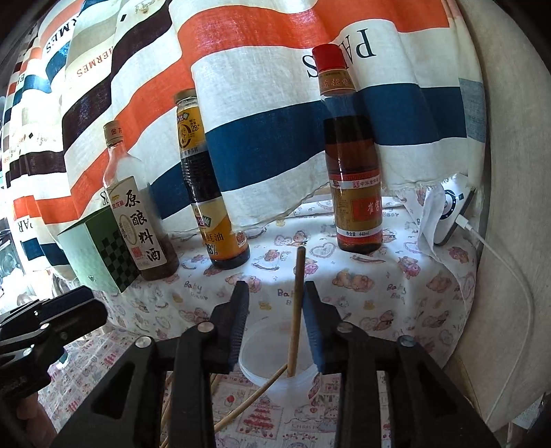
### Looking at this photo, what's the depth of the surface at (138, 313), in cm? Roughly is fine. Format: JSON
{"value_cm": 31}

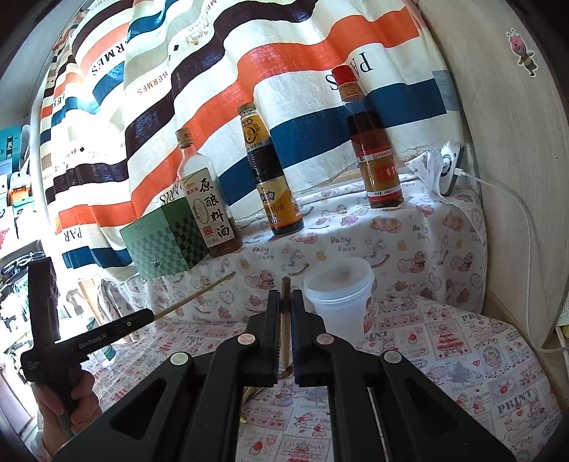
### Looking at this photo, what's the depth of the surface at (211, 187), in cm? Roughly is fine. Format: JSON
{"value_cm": 36}

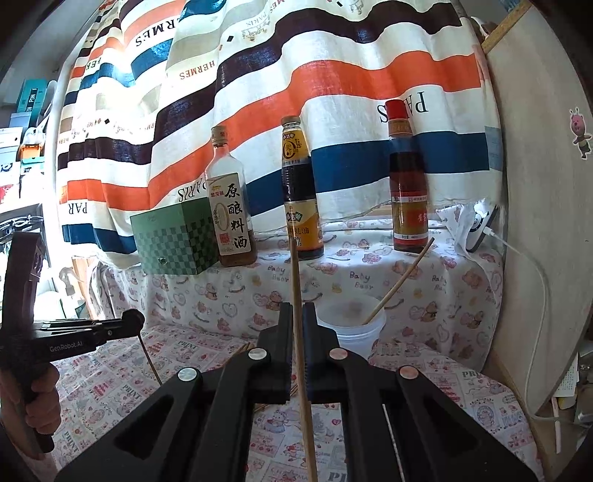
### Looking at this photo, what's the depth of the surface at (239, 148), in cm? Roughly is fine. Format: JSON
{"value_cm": 39}

